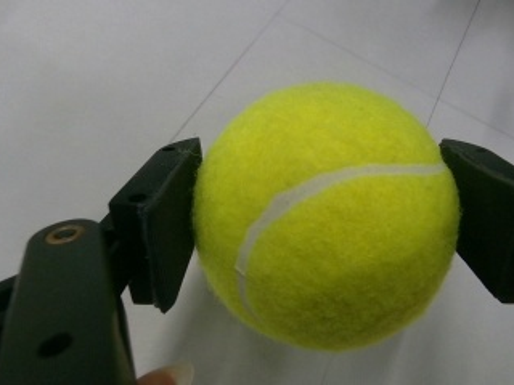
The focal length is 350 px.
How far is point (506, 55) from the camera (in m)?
0.200
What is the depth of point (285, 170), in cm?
7.5
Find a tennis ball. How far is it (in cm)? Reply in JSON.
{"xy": [326, 210], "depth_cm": 7.3}
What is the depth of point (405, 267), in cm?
7.6
